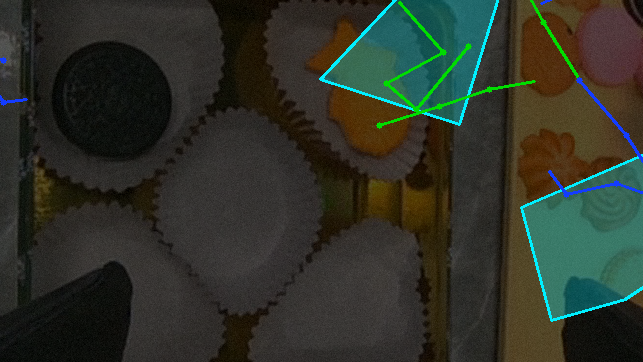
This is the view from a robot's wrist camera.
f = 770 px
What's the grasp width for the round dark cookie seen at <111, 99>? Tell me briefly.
Something like 1.8 in.

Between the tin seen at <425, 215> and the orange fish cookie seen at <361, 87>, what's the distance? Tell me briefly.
I get 2.6 in.

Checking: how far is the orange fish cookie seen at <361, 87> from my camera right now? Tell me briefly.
It's about 13.6 in away.

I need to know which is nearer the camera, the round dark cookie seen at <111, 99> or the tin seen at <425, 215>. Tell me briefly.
Looks like the round dark cookie.

